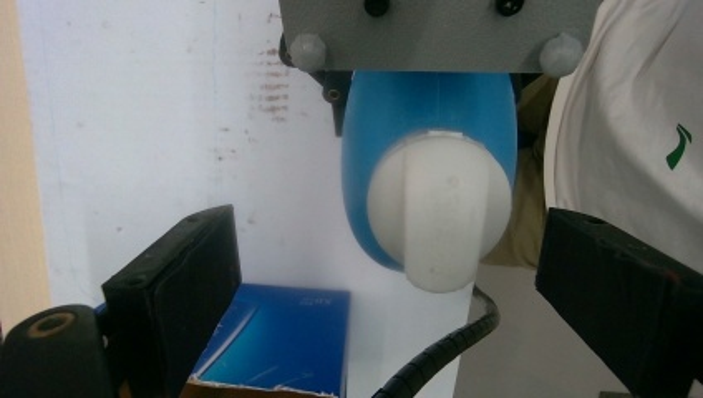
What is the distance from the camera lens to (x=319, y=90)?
36.9cm

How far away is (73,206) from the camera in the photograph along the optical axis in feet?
1.344

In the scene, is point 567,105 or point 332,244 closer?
point 332,244

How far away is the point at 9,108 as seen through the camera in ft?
1.270

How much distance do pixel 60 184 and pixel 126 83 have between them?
14.4cm

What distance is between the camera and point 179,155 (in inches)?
15.38

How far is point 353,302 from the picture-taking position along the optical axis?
421 mm

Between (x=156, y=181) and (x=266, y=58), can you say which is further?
(x=156, y=181)

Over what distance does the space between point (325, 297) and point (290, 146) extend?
0.169 m

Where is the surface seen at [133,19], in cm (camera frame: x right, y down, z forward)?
(-22.1, -18.3, 36.1)

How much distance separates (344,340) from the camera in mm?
323

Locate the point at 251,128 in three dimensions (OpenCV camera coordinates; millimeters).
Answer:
(-107, -75, 381)

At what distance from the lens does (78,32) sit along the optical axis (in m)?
0.366

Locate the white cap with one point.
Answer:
(440, 218)

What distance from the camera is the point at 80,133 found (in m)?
0.390

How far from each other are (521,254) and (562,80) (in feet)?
0.757

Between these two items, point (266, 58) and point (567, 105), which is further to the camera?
point (567, 105)

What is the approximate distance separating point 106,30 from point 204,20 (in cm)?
10.3
